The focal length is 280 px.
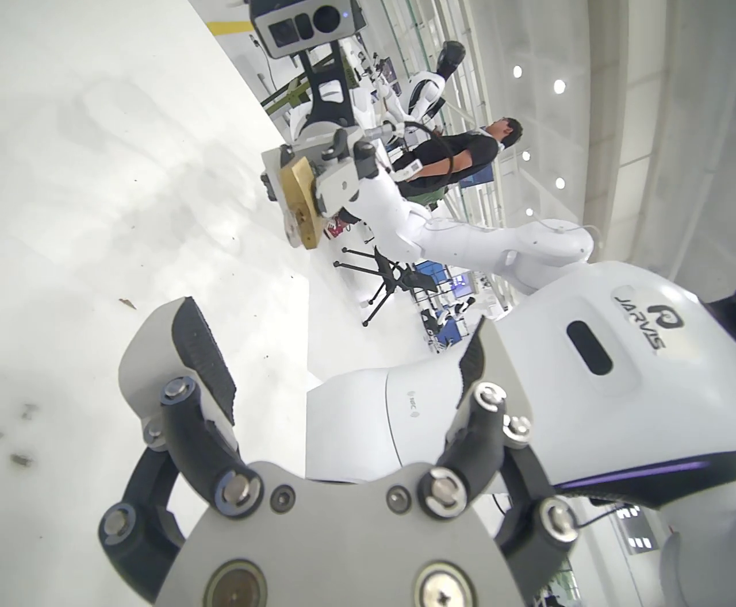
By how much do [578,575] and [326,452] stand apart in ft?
18.518

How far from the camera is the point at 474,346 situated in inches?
4.32

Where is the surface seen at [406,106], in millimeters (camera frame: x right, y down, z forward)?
(473, -1614, 2157)

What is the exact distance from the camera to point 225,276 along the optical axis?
312 mm

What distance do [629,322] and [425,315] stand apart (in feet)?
17.665

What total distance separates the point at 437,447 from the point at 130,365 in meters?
0.378

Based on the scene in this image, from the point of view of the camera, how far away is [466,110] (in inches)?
186.17

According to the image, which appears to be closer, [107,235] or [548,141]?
[107,235]

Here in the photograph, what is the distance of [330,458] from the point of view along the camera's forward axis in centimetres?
39.9

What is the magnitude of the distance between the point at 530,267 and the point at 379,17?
5.884 m

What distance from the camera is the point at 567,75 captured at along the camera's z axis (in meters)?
3.254

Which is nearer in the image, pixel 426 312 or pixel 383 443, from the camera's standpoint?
pixel 383 443

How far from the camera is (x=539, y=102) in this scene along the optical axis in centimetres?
388.3

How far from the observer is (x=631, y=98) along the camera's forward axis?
2735 mm

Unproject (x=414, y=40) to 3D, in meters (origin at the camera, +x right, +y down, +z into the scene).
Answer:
(1.102, -4.392, 4.275)

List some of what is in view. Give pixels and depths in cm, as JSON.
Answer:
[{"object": "padlock", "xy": [302, 202], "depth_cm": 14.5}]

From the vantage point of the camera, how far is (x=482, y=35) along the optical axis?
384.8cm

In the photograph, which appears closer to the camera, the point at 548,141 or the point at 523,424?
the point at 523,424
